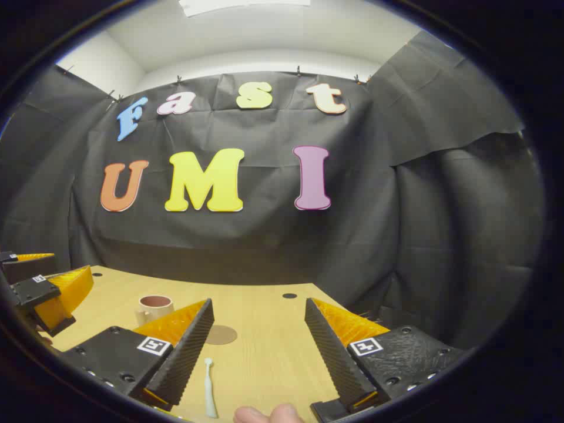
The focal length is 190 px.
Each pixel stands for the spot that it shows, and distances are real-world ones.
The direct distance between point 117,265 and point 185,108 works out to 104.4 cm.
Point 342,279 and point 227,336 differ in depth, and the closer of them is point 227,336.
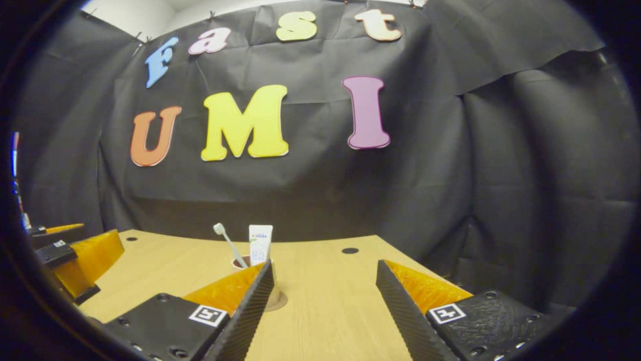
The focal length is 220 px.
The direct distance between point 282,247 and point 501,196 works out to 78.6 cm.
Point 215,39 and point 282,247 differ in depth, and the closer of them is point 282,247.
